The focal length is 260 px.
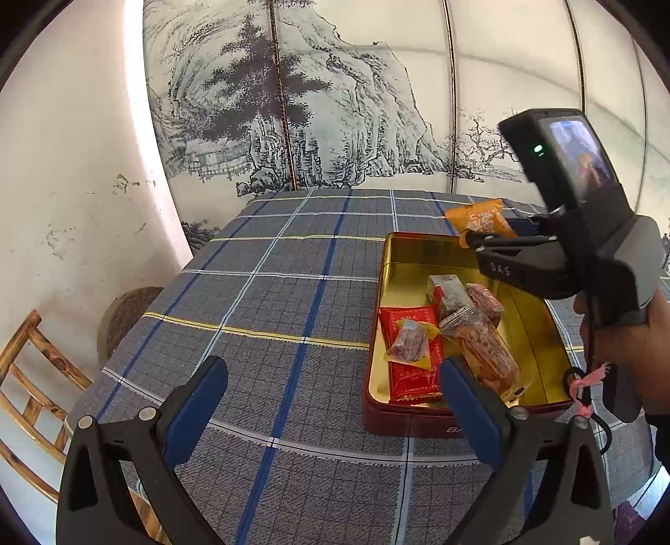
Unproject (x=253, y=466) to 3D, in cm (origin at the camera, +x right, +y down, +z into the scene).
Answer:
(-6.2, 14.1, 15.7)

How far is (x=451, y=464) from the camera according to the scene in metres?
0.145

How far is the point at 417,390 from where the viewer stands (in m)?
0.194

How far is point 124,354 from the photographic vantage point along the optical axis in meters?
0.247

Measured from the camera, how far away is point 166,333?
0.907ft

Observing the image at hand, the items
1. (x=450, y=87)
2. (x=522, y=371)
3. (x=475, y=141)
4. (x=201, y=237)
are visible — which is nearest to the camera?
(x=522, y=371)

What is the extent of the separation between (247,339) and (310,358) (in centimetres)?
7.7

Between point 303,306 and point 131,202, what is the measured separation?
86.9 cm

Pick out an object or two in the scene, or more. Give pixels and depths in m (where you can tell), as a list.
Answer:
- small clear-wrapped sweet (408, 346)
- flat red packet (408, 369): 0.201 m
- tin (379, 319)
- long clear pack (482, 352)
- painted screen (335, 105): 0.602 m

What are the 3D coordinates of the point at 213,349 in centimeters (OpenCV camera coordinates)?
(-13.2, 7.1, 25.7)

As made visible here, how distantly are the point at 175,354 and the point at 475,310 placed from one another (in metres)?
0.332

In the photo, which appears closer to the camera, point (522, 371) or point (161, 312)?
point (522, 371)

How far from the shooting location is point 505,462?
44 millimetres

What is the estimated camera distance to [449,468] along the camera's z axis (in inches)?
5.61

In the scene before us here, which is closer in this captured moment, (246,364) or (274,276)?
(246,364)

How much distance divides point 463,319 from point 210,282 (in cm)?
34.2

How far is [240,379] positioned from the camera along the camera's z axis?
0.738 feet

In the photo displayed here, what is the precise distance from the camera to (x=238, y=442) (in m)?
0.174
